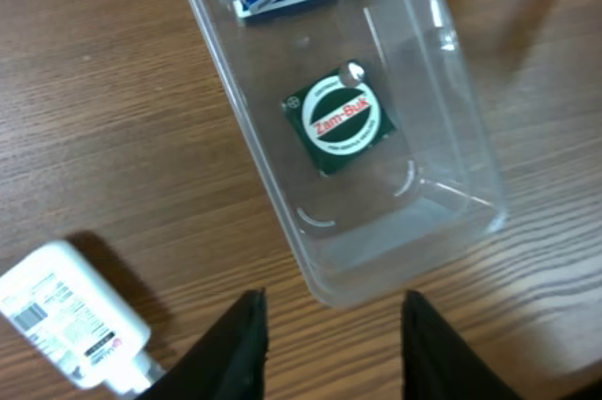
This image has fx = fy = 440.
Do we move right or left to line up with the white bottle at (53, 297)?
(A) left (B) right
A
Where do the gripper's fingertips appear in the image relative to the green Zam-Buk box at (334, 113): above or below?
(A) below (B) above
A
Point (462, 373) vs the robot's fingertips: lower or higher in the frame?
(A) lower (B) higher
A
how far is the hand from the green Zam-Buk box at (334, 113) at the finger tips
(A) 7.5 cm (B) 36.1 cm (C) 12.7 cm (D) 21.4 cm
D
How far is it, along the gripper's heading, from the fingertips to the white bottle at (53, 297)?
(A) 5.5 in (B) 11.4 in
A
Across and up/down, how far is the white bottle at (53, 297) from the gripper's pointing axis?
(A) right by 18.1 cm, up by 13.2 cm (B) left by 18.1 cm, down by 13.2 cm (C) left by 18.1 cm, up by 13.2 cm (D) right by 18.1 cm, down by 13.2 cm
B
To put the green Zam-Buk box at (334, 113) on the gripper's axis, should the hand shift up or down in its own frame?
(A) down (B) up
A
